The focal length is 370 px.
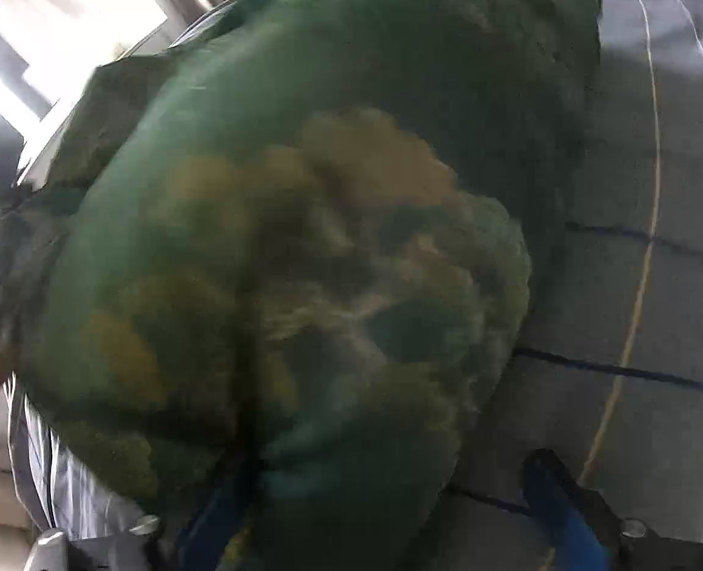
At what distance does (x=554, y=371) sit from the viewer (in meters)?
0.10

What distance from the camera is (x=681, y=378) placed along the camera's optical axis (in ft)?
0.25

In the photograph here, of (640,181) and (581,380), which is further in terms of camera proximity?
(640,181)

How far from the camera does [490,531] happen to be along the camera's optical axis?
81mm

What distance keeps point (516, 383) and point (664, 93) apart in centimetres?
19.9

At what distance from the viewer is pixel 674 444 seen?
0.07 meters

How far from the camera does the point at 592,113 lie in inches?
5.62

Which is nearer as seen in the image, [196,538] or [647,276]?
[196,538]

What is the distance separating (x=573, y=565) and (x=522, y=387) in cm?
5.4

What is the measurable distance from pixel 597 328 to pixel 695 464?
0.05 meters

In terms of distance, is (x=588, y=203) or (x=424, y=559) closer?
(x=424, y=559)

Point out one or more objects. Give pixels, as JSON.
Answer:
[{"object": "bright window", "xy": [36, 47]}]

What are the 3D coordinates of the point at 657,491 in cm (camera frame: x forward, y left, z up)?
(6.3, -8.2, -5.2)

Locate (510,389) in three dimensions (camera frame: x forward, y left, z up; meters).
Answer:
(0.099, -0.046, -0.030)

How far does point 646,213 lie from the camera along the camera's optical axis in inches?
4.40

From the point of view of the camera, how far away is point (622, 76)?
0.493 ft

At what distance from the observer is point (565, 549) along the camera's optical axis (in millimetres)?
60

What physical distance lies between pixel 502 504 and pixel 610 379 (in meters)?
0.05
